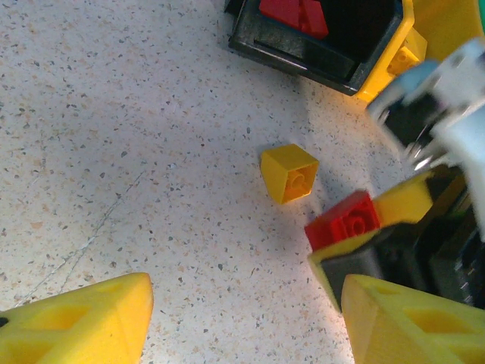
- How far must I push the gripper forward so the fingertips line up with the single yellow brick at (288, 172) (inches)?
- 4.9 in
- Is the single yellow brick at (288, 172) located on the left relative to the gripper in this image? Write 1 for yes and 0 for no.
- 0
